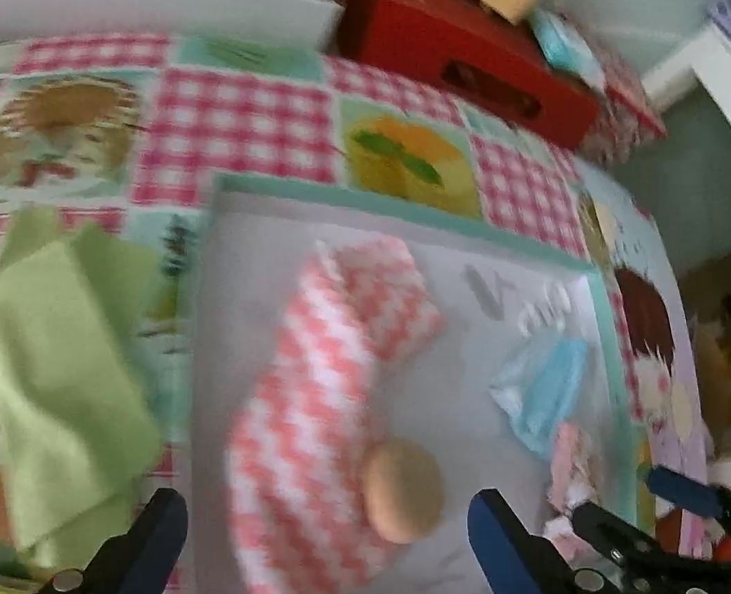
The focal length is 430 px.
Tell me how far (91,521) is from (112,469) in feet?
0.077

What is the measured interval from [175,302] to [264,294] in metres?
0.045

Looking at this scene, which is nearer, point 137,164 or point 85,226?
point 85,226

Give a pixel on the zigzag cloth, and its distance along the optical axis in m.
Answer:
(320, 404), 0.167 m

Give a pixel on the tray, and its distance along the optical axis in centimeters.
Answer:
(488, 368), 25.5 centimeters

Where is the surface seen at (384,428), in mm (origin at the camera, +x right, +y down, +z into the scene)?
(10, 67, 210)

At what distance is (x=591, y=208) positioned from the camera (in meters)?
0.403

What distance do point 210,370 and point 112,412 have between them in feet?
0.168

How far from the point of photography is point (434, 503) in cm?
18.1

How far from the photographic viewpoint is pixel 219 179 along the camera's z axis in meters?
0.197

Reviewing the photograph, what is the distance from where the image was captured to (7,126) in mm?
188

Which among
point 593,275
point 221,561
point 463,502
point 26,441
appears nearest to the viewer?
point 26,441

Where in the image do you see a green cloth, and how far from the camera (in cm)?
(64, 377), 14.0 cm

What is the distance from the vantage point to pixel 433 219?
253 millimetres

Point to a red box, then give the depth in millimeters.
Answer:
(463, 58), 410 millimeters

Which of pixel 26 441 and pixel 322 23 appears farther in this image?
pixel 322 23

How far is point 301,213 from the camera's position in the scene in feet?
0.763

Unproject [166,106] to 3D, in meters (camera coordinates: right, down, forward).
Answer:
(-0.124, -0.132, 0.238)

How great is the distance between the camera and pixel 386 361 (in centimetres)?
20.6

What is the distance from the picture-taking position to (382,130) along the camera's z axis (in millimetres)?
303

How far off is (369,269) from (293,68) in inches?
7.20
